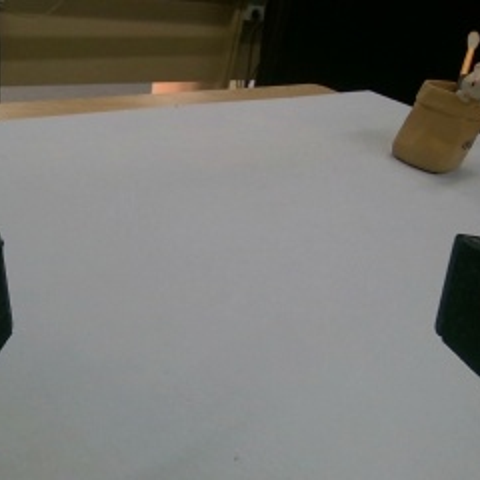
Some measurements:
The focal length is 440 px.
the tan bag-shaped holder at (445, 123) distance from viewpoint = 42.3 cm
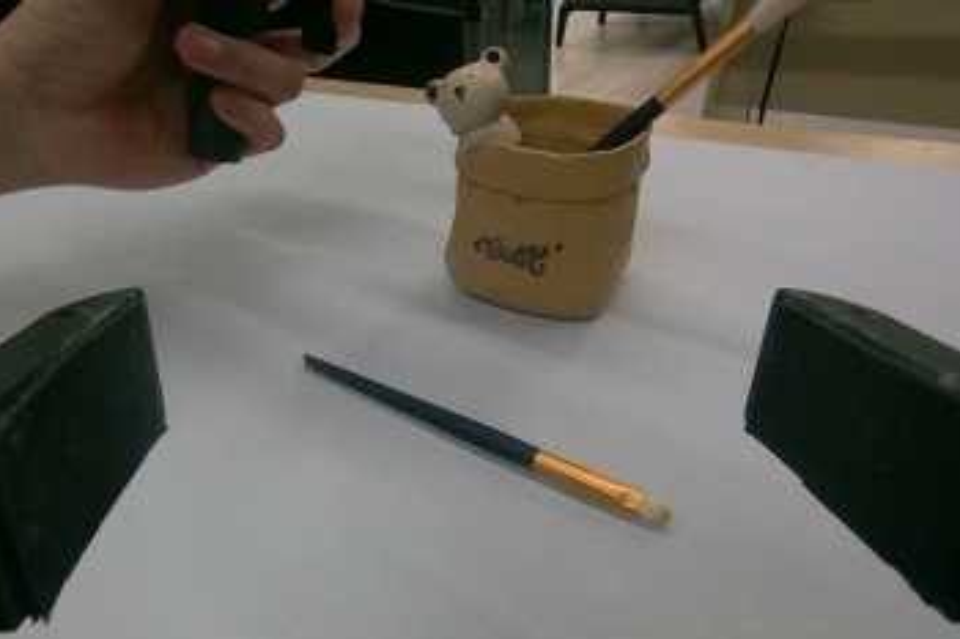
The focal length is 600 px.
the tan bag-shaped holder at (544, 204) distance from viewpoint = 23.1 cm
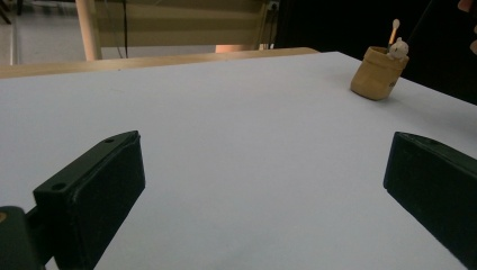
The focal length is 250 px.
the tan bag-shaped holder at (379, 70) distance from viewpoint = 41.4 cm
